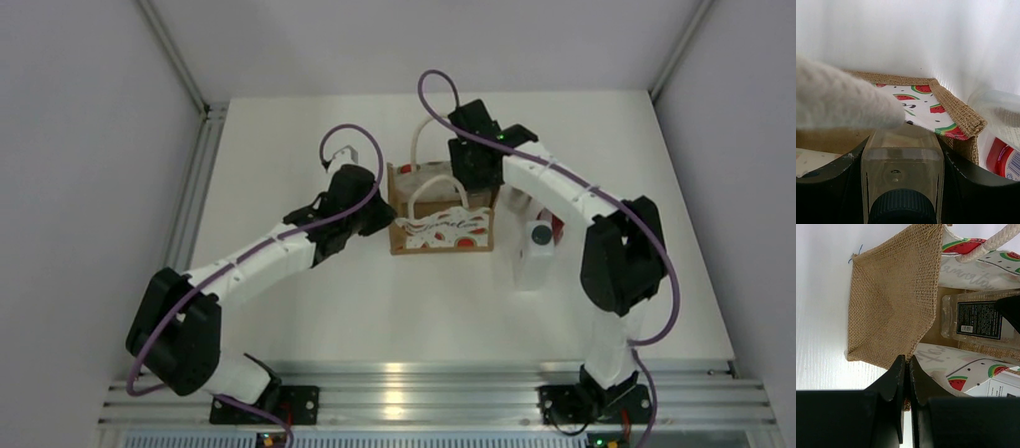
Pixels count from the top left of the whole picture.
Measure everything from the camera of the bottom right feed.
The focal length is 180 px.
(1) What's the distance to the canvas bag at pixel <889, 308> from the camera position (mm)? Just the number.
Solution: 198
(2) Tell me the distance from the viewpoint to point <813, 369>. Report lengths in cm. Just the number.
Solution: 22.4
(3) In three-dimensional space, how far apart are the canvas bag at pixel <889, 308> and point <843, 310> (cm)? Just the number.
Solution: 7.4
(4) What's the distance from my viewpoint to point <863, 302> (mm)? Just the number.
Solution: 236
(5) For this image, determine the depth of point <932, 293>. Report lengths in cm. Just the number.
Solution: 13.1
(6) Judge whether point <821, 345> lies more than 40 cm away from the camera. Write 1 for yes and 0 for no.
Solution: 0
